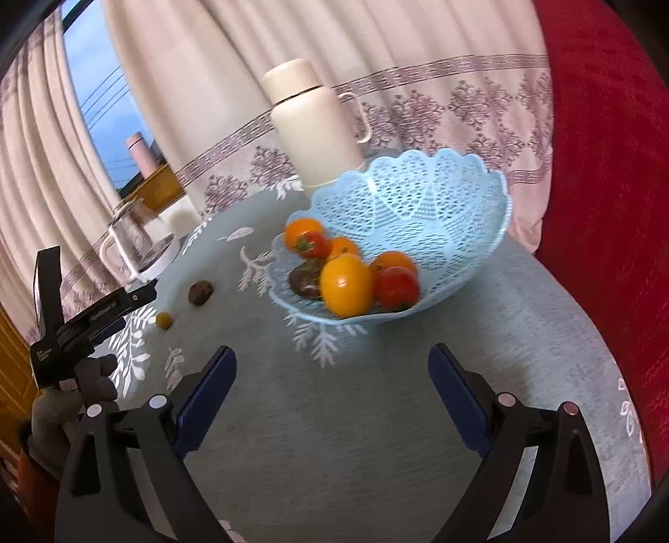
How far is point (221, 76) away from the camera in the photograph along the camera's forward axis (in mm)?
453

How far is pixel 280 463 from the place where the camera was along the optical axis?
0.127 m

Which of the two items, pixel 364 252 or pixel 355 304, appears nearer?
pixel 355 304

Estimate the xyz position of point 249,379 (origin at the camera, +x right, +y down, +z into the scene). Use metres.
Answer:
(-0.069, 0.087, 0.195)

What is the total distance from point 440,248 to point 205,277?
1.130 ft

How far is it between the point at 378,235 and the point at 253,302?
15.7 centimetres

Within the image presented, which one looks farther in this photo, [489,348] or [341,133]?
[341,133]

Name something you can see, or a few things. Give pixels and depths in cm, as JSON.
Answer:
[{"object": "blue basket", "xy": [418, 222], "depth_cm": 25.6}, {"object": "yellow-orange fruit", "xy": [346, 286], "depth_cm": 16.3}]

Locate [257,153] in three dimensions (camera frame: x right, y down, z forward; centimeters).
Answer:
(-19.5, -31.8, 60.0)

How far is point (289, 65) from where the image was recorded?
295 mm

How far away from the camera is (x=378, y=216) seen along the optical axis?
285 mm

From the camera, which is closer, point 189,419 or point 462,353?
point 189,419

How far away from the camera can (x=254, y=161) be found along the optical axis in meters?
0.615

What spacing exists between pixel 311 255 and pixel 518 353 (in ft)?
0.556

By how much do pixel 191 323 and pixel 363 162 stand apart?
0.374 m

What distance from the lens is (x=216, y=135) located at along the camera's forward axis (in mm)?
557

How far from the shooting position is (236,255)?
1.262 ft

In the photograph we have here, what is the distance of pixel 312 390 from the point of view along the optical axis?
0.166 m
